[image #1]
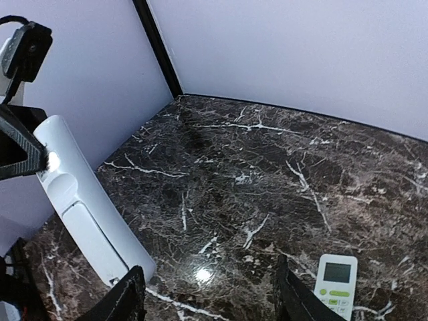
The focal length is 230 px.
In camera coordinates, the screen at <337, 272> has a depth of 245 mm.
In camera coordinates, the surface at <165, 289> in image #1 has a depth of 313 mm.
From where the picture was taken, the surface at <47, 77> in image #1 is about 469 mm away.
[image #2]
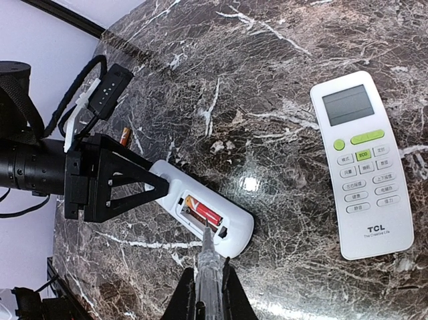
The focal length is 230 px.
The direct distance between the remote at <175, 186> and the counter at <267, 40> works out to 187 mm.
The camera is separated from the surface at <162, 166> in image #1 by 521 mm.
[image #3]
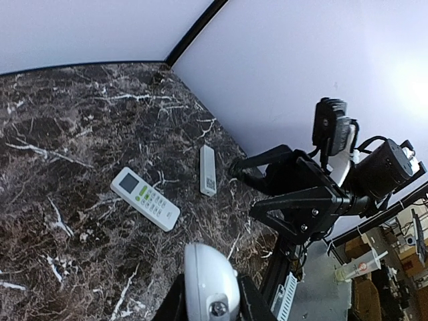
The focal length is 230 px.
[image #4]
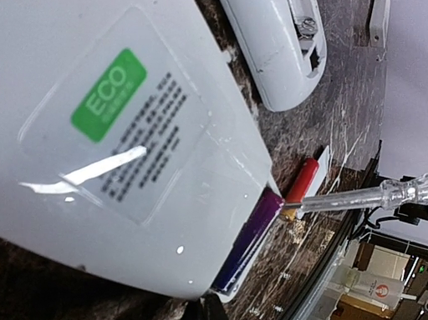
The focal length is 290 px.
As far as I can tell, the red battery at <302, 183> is 160 mm from the camera.
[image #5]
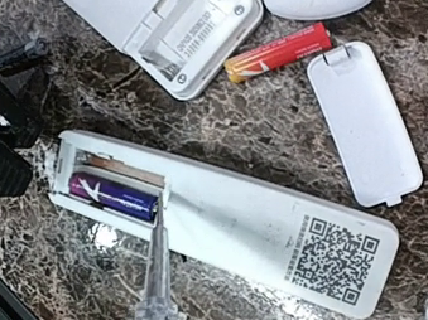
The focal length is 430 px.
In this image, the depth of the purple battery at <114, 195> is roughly 176 mm.
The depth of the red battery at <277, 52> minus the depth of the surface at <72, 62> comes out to -45 mm.
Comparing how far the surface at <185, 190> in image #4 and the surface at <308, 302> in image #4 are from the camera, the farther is the surface at <308, 302> in image #4.
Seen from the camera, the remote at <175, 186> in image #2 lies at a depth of 230 mm.
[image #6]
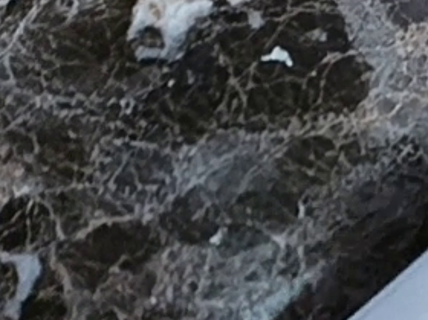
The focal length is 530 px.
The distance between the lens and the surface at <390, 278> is 108 mm.
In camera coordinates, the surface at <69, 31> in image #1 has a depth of 473 mm.
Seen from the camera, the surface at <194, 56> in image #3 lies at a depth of 847 mm.
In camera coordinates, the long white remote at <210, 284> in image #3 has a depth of 66 mm.
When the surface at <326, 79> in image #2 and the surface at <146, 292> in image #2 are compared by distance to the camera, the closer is the surface at <326, 79> in image #2.
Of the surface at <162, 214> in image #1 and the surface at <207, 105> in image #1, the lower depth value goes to the surface at <162, 214> in image #1.
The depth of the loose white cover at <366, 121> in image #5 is 157 mm.
